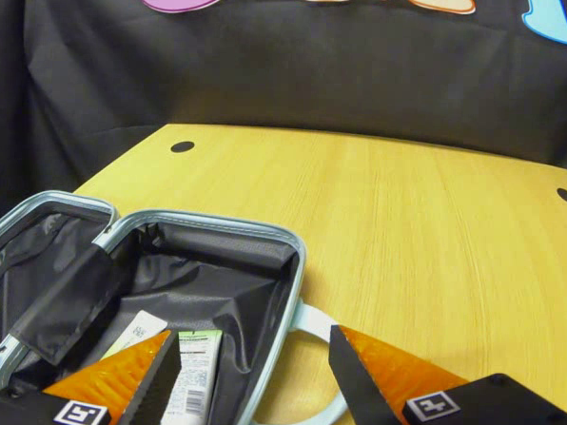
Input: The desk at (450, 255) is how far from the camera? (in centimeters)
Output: 37.4
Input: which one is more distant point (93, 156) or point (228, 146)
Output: point (93, 156)
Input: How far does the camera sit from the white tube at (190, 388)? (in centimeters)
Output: 21.3
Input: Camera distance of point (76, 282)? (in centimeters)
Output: 25.6
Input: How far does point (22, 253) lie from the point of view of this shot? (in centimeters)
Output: 32.5
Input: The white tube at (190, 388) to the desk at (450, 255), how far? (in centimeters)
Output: 36.2
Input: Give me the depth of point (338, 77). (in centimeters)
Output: 57.3
